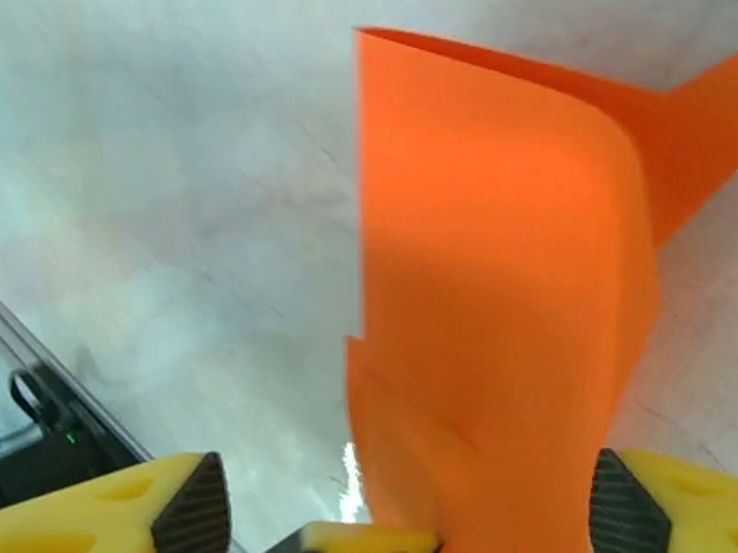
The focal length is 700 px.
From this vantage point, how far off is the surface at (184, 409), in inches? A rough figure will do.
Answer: 15 inches
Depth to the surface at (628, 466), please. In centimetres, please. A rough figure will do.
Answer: 8 centimetres
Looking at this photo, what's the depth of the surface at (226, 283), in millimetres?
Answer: 292 millimetres
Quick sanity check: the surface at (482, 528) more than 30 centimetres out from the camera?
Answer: No
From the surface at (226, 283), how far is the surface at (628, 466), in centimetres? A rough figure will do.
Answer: 23 centimetres
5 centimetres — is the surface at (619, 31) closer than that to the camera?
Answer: No
